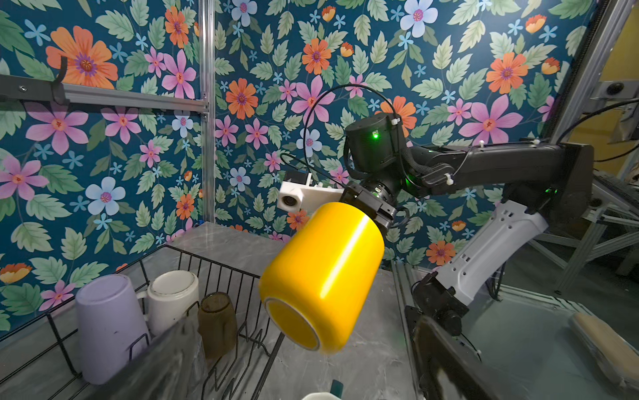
(1) To list the white mug @ (171, 293) after the glossy yellow ceramic mug @ (316, 282) when naming things across the image from one edge to the other, which edge, left or right, do you begin at?
1. left
2. right
Solution: 2
(2) Between the white mug @ (171, 293) and the glossy yellow ceramic mug @ (316, 282), which would max() with key set to pixel x return, the glossy yellow ceramic mug @ (316, 282) or the white mug @ (171, 293)?
1. the glossy yellow ceramic mug
2. the white mug
Solution: 1
